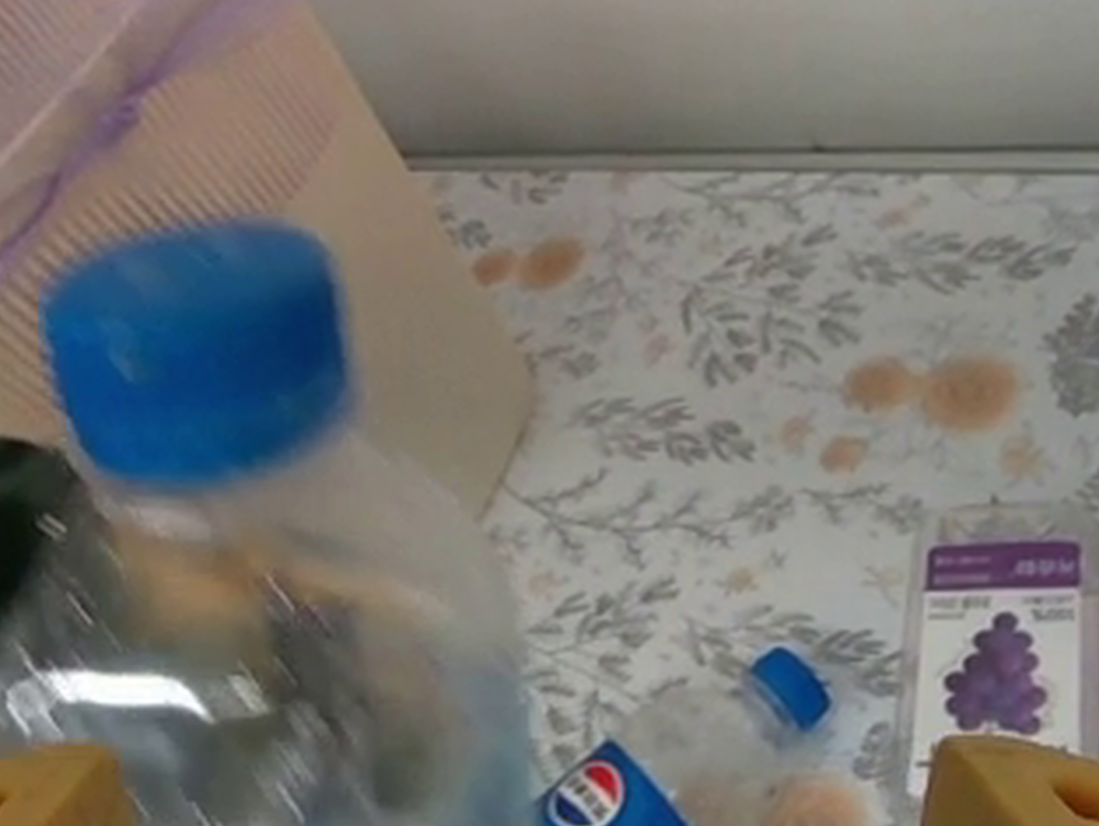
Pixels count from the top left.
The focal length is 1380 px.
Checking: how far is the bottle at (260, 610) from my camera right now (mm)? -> roughly 150 mm
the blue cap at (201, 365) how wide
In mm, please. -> roughly 31 mm
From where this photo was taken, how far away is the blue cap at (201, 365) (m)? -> roughly 0.144 m
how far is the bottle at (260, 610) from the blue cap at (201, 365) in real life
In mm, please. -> roughly 28 mm
